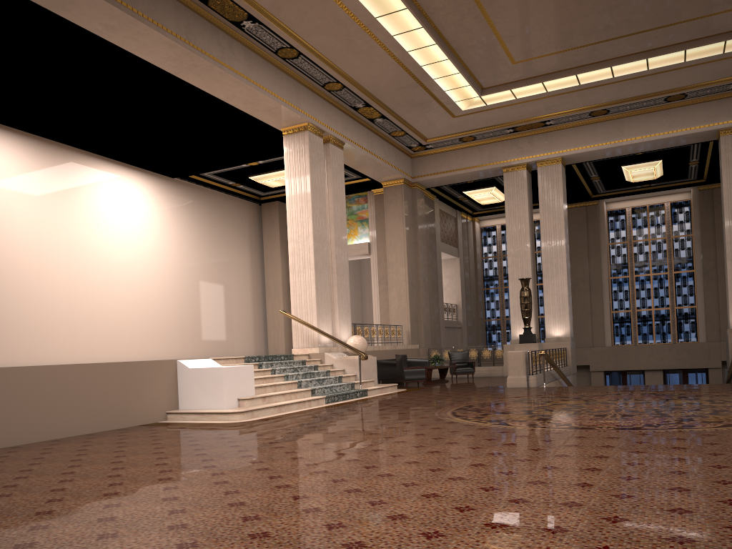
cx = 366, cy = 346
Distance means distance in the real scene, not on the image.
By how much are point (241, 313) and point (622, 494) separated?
18493 mm

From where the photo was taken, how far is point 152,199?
17903mm

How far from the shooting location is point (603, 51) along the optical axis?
14.2 meters

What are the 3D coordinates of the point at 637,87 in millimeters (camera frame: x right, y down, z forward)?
(6902, -6578, 15981)

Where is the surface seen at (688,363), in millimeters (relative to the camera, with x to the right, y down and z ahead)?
(11620, 603, 22725)

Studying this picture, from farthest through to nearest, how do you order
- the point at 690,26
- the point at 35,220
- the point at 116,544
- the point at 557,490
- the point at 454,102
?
the point at 454,102 > the point at 35,220 > the point at 690,26 > the point at 557,490 > the point at 116,544

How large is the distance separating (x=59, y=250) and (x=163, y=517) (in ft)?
43.5

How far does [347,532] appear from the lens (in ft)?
10.9

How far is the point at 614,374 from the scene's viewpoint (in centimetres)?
2433

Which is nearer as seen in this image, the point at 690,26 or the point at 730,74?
the point at 690,26

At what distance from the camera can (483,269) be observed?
1064 inches

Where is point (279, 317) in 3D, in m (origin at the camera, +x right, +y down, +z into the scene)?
(-3.04, -1.04, 22.05)

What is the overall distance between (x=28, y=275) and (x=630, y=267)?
67.6 feet

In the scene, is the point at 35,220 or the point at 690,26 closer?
the point at 690,26

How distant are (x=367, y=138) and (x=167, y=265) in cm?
678

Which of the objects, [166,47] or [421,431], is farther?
[166,47]

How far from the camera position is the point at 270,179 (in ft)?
63.0

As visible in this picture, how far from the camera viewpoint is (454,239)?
966 inches

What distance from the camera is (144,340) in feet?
57.1

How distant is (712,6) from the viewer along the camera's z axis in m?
12.5

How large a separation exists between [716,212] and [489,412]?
18.3 metres

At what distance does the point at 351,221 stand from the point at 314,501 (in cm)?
1831

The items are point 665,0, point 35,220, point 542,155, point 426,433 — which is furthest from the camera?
point 542,155
